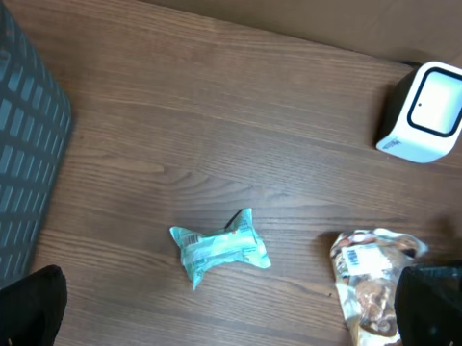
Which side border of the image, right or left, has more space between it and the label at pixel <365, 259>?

left

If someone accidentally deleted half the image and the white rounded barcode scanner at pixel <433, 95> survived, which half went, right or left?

left

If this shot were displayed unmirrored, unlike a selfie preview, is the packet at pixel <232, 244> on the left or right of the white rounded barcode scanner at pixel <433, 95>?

left

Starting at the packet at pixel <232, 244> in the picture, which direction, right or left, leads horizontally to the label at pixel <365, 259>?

right

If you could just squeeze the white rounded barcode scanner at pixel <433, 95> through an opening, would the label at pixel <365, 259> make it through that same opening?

yes

